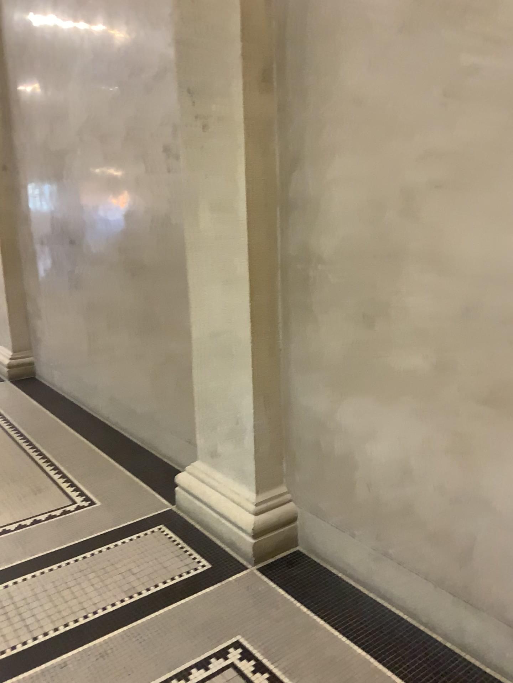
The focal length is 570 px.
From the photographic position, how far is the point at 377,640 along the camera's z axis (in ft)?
7.03

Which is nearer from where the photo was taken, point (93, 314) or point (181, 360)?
point (181, 360)

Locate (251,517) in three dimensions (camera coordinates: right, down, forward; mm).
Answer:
(-30, 831, 2658)

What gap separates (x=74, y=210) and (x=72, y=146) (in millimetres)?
480

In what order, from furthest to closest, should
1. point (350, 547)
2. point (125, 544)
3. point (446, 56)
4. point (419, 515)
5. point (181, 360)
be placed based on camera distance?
point (181, 360)
point (125, 544)
point (350, 547)
point (419, 515)
point (446, 56)

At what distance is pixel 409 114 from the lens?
75.6 inches

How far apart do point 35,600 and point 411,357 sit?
73.5 inches

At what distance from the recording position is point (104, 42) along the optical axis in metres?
3.66

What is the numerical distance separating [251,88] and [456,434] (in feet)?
5.23

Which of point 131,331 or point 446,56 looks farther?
point 131,331

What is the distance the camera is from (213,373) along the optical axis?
2.86 m

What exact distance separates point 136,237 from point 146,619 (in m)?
2.30

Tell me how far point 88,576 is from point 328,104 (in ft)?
7.45

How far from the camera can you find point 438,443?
2.02 metres

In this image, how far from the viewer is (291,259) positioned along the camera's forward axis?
8.26 ft

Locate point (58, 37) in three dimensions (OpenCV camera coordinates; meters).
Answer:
(-1.47, -2.23, 4.21)

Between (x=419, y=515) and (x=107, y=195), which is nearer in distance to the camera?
(x=419, y=515)

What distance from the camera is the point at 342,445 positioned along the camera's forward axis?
95.6 inches

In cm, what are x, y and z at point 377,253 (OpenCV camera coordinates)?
(44, -32, 212)

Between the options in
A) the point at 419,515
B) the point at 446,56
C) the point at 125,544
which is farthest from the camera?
the point at 125,544

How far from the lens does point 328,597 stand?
93.8 inches

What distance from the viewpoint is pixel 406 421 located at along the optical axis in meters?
2.12

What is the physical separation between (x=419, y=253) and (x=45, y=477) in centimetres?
278
